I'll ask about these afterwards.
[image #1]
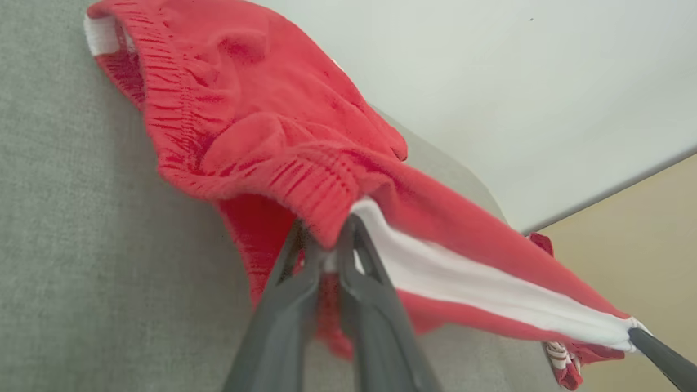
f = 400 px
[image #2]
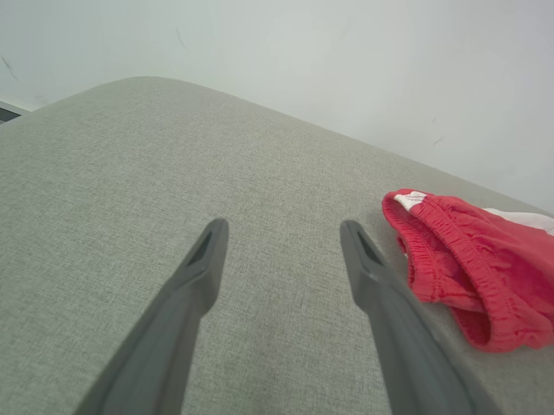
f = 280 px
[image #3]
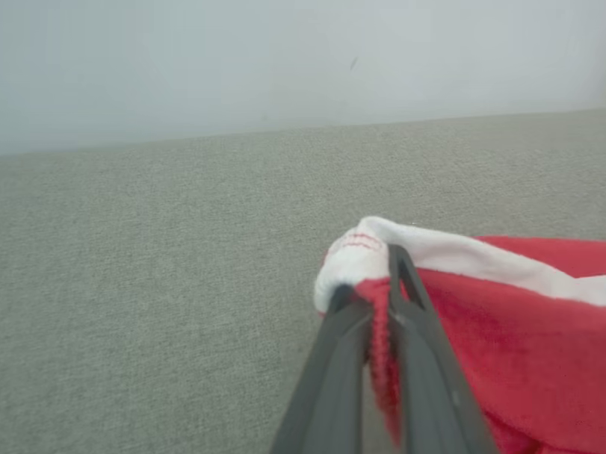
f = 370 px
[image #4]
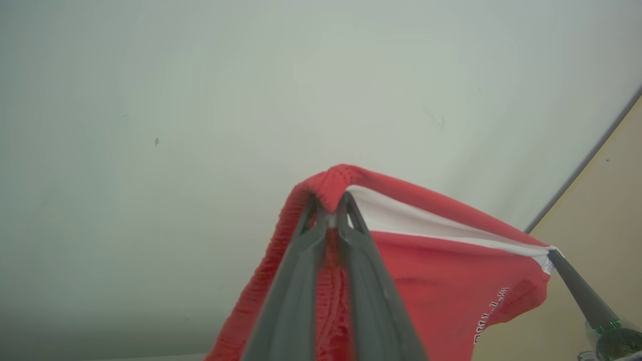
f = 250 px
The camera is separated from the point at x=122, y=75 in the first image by 17.0 centimetres.
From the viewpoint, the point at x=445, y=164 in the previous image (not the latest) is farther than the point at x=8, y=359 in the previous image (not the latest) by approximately 11.6 centimetres.
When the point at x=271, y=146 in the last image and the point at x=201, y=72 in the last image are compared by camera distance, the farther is the point at x=271, y=146 in the last image.
